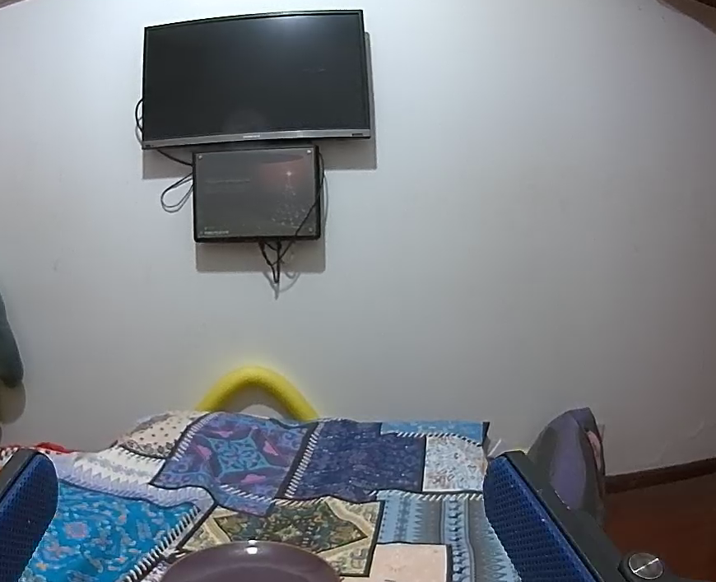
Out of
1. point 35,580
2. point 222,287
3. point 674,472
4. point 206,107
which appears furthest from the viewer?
point 674,472

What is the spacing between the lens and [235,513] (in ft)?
2.17

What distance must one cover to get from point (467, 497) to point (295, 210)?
3.407ft

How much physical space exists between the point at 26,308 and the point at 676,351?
2.46 meters

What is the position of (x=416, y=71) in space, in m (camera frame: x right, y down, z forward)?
(0.215, -0.721, 1.572)

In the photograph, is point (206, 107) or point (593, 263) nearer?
point (206, 107)

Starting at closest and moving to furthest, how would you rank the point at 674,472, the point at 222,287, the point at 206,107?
1. the point at 206,107
2. the point at 222,287
3. the point at 674,472

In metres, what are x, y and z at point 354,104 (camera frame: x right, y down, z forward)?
(0.003, -0.577, 1.508)

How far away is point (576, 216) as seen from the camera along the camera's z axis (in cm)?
164.1

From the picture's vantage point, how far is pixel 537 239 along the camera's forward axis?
5.378ft

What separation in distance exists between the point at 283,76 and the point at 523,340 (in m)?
1.16

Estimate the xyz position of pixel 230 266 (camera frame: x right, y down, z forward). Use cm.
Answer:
(-40.7, -8.1, 159.4)

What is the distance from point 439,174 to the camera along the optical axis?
1604mm

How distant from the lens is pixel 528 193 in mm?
1625

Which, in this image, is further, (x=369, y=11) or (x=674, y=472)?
(x=674, y=472)

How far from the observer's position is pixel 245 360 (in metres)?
1.62

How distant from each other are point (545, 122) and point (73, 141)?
162.9 centimetres

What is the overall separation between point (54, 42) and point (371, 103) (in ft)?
3.90

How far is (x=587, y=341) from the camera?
1.68 meters

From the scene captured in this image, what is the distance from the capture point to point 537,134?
1610 millimetres

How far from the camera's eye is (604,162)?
1.63m

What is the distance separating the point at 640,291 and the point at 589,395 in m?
0.42
